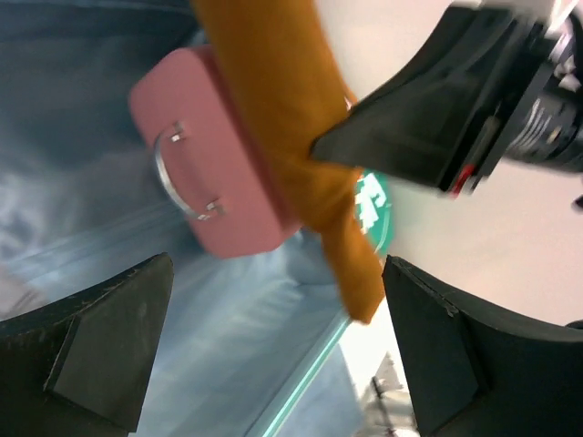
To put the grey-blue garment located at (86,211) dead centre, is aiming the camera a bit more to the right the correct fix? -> No
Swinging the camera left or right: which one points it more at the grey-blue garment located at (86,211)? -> Left
